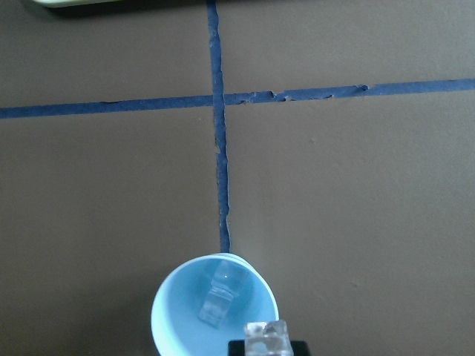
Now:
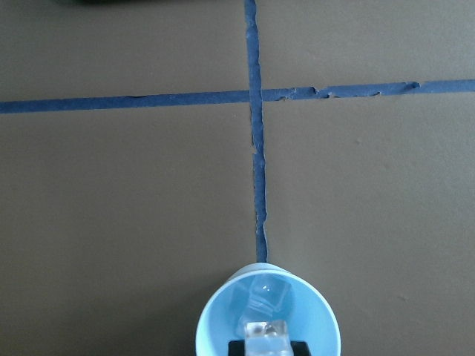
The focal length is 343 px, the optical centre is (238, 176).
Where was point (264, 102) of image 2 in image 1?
[226, 106]
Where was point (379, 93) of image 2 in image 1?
[332, 96]
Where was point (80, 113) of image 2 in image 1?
[59, 118]
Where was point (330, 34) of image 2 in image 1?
[287, 42]
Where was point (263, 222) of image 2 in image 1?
[226, 216]
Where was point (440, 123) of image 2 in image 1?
[388, 122]
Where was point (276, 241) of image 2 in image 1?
[238, 233]
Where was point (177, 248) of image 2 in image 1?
[147, 241]
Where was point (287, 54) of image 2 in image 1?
[247, 61]
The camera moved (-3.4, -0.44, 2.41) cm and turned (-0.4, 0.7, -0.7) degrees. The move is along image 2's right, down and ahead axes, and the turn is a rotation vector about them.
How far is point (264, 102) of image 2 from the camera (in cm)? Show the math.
In image 1: (226, 106)
Lens distortion: small
With the camera's turn undone = (226, 106) rotated by (0.4, -0.7, 0.7) degrees = (223, 103)
Parallax in x = 223 - 264 = -41 px
Pixels from centre = 223 - 238 = -15 px
Depth = (focal length * move right - pixels from centre * move ahead) / parallax = (343 * (-3.4) - (-15) * 2.41) / (-41) = (-1166.2 - (-36.15)) / (-41) = -1130.05 / (-41) = 27.6 cm
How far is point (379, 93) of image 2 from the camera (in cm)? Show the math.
In image 1: (332, 96)
Lens distortion: small
With the camera's turn undone = (332, 96) rotated by (0.4, -0.7, 0.7) degrees = (329, 95)
Parallax in x = 329 - 379 = -50 px
Pixels from centre = 329 - 238 = 91 px
Depth = (focal length * move right - pixels from centre * move ahead) / parallax = (343 * (-3.4) - 91 * 2.41) / (-50) = (-1166.2 - 219.31) / (-50) = -1385.51 / (-50) = 27.7 cm
